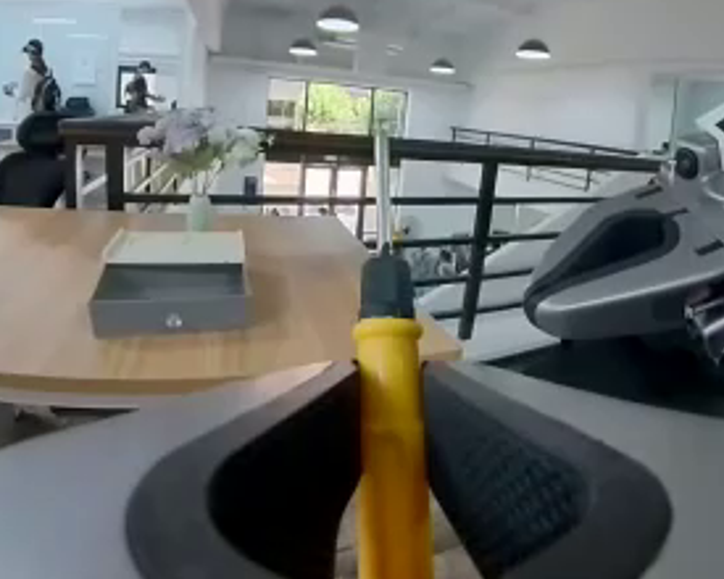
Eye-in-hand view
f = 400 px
> Tell me which of the spot at (646, 296) and the spot at (77, 193) is more distant from the lens. Answer in a sentence.
The spot at (77, 193) is the farther one.
> how far apart the spot at (646, 296) and the spot at (232, 272)
Tell me briefly.
Best guess: 63.1 cm.
> Estimate the real-world distance between the spot at (35, 301) and the spot at (491, 535). Answer in a sentence.
The distance is about 76.0 cm.
> How far off is the spot at (698, 193) from whoever took this picture? Answer in a sentence.
The depth is 17.3 cm.
> What depth does the camera see the spot at (232, 272) at? Answer in a sentence.
The camera is 68.6 cm from the spot at (232, 272).
> Estimate the real-world distance between the spot at (77, 193) and the spot at (698, 193). Answer in a sentence.
The distance is about 147.4 cm.
> Camera distance of the spot at (491, 535)? Tell me briefly.
Somewhere near 9.4 cm.
